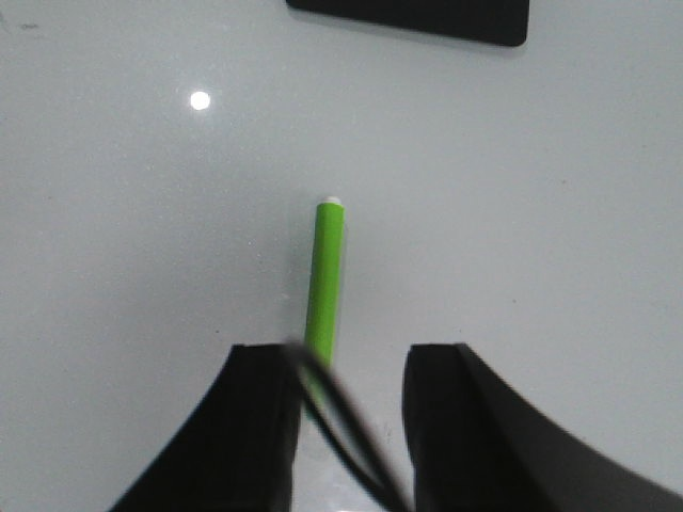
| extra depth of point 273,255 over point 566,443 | 23.1 centimeters. |
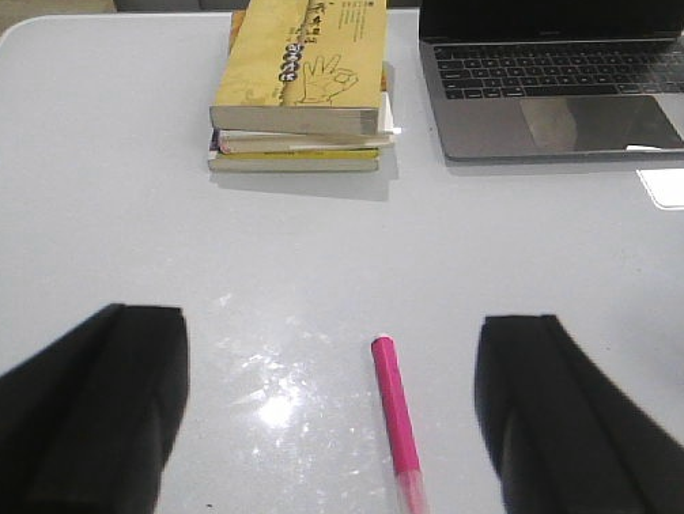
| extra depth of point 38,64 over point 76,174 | 12.1 centimeters. |
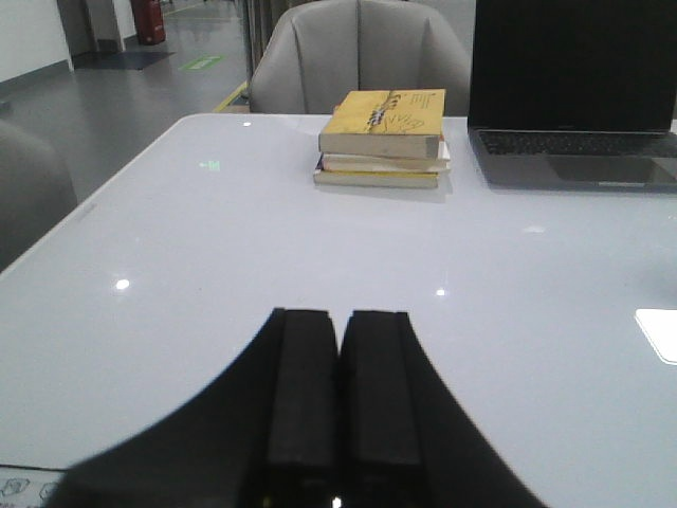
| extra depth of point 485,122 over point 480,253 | 30.6 centimeters. |
